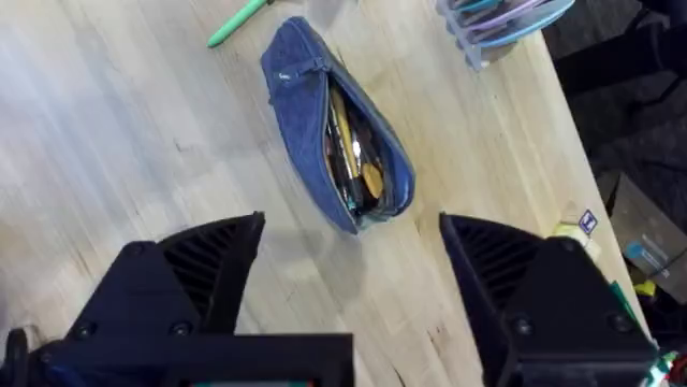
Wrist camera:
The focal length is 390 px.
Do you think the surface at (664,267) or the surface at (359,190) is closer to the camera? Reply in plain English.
Between the surface at (664,267) and the surface at (359,190), the one closer to the camera is the surface at (359,190).
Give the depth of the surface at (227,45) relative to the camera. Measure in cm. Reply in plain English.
The estimated depth of the surface at (227,45) from the camera is 42.5 cm.
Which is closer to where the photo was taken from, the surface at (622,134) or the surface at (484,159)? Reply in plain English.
From the camera's viewpoint, the closer of the surface at (622,134) and the surface at (484,159) is the surface at (484,159).
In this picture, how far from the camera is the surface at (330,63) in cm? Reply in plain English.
The distance between the lens and the surface at (330,63) is 36.3 cm.
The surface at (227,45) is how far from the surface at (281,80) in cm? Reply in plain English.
Taking depth into account, the surface at (281,80) and the surface at (227,45) are 8.4 cm apart.
